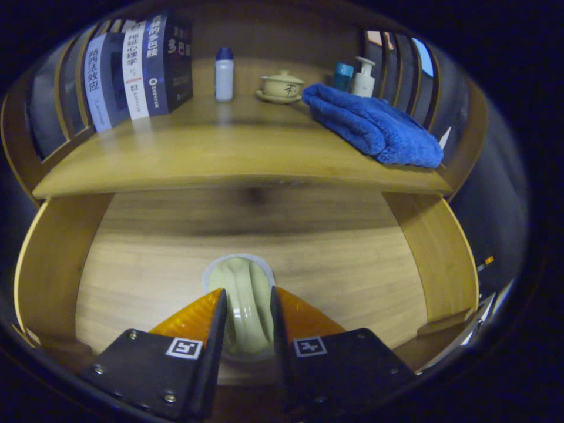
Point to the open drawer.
(153, 264)
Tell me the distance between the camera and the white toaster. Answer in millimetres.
no white toaster visible
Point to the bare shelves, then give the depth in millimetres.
not in frame
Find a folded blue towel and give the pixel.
(376, 123)
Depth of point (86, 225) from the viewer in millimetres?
163
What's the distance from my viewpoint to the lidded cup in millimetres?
267
